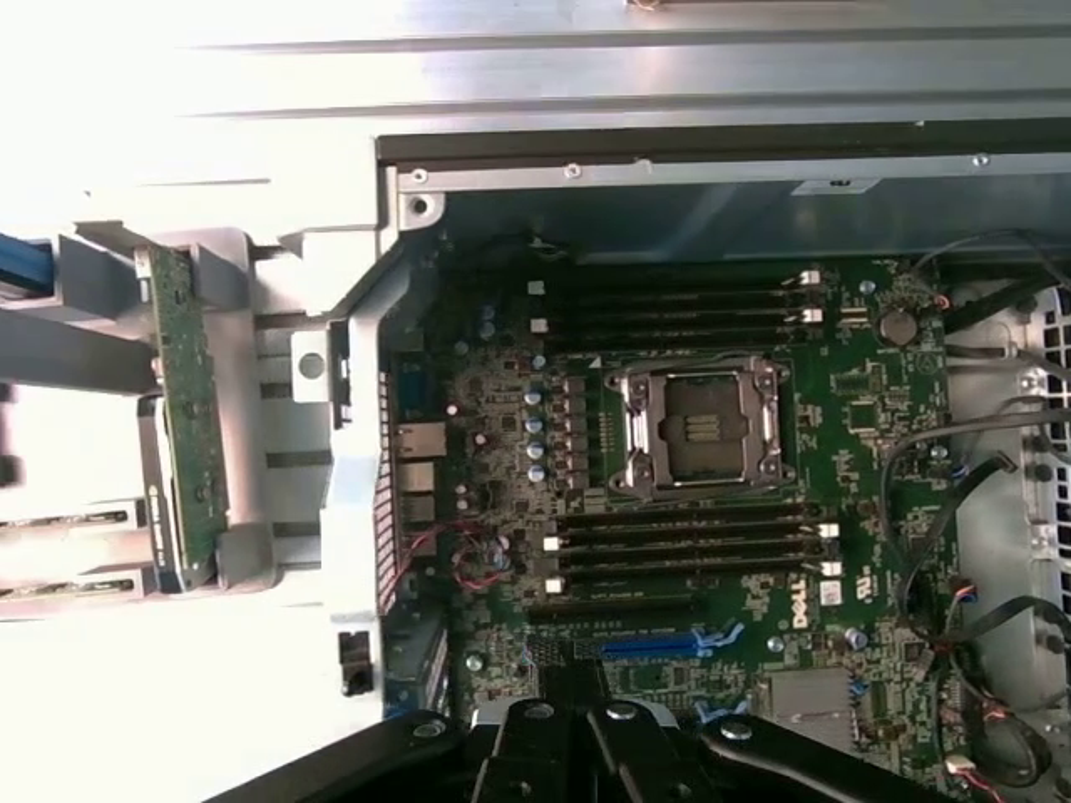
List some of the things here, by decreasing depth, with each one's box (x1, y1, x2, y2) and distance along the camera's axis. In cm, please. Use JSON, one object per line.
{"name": "black cable bundle", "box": [945, 345, 1071, 383], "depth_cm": 38.3}
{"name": "black cable bundle", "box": [912, 229, 1071, 333], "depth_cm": 37.8}
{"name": "black cable bundle", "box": [937, 596, 1071, 788], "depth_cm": 35.9}
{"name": "black cable bundle", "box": [897, 453, 1017, 642], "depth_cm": 35.6}
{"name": "green computer motherboard", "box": [392, 259, 947, 786], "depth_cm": 35.3}
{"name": "green circuit board", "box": [392, 259, 947, 786], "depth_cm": 35.2}
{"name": "black cable bundle", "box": [877, 410, 1071, 565], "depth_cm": 32.1}
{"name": "green circuit board", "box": [136, 246, 228, 591], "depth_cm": 31.3}

